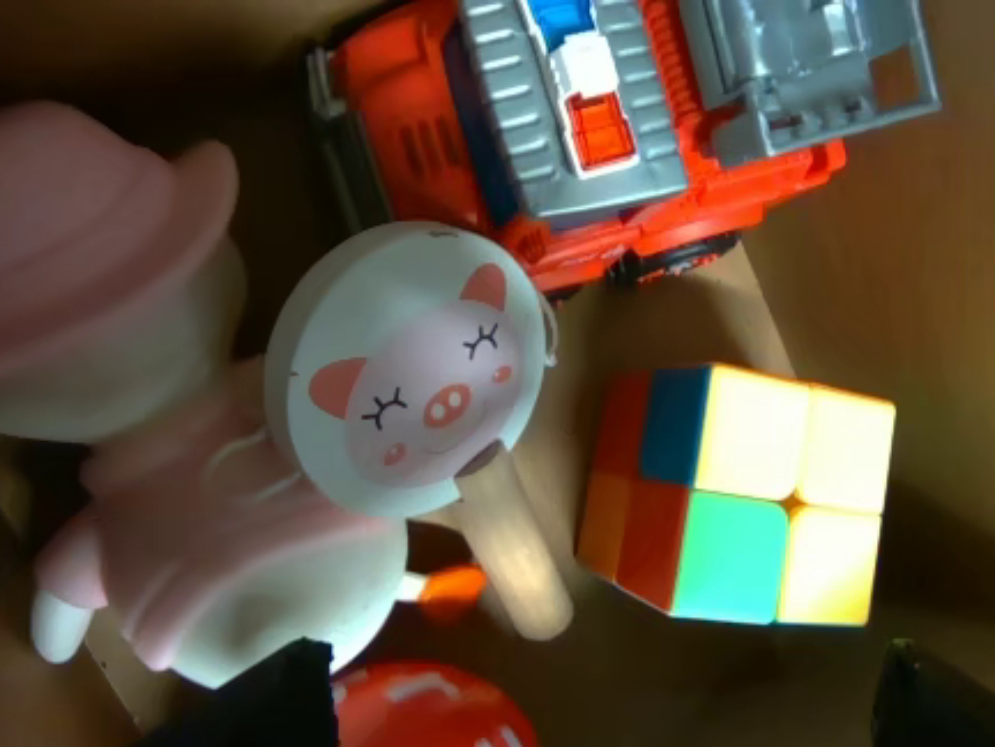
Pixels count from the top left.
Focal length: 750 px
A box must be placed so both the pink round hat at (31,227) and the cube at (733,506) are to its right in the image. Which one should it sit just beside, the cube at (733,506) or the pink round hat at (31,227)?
the pink round hat
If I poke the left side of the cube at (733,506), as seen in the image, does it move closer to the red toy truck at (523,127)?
no
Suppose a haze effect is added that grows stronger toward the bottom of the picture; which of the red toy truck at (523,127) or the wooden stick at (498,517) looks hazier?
the wooden stick
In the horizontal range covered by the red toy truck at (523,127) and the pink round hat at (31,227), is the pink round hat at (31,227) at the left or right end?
left
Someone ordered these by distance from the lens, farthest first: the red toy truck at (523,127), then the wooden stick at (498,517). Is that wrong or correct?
wrong
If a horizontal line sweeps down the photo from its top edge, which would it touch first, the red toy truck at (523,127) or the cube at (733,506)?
the red toy truck
